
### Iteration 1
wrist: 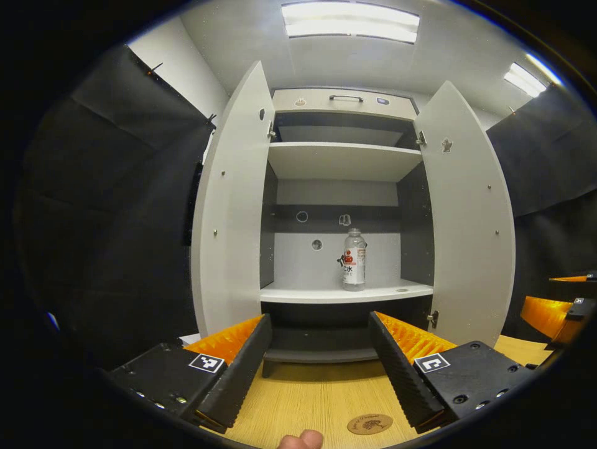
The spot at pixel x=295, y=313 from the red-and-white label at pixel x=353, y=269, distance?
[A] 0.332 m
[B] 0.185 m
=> A
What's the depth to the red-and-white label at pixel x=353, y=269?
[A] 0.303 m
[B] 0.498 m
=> B
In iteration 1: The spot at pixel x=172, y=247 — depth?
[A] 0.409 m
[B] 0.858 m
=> B
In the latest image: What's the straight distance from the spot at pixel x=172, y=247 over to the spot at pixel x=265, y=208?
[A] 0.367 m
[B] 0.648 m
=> B

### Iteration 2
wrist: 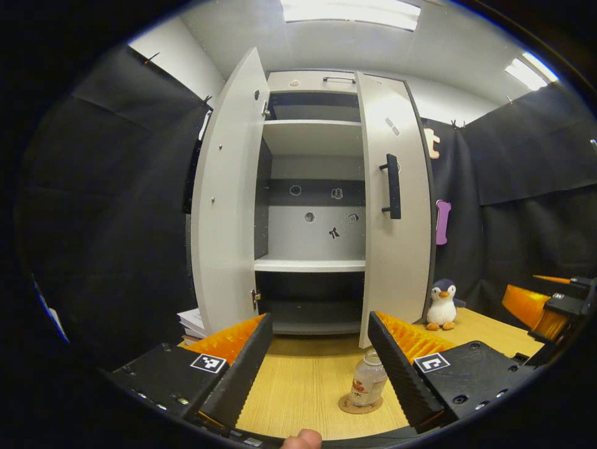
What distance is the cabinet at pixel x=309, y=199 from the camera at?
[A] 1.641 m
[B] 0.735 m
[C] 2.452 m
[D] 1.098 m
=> B
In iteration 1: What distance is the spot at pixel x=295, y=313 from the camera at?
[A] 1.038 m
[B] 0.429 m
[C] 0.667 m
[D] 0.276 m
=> C
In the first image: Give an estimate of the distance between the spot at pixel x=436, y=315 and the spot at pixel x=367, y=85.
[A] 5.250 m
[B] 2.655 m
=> B
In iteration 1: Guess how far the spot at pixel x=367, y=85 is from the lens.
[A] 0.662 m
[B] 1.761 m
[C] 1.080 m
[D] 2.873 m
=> B
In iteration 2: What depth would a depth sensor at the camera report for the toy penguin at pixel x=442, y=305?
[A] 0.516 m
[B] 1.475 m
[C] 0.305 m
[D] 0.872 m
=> A
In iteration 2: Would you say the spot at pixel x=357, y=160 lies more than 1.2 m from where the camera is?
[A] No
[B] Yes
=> A
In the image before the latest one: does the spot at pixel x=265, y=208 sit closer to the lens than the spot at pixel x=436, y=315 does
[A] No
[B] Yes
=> A
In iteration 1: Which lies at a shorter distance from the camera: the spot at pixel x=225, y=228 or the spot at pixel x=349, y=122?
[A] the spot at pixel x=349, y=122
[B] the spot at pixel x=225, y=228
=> B
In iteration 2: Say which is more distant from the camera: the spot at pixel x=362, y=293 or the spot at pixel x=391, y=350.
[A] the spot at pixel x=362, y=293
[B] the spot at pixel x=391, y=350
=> A
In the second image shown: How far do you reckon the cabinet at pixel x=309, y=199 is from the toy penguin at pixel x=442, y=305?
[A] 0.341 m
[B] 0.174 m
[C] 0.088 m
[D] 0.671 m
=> D
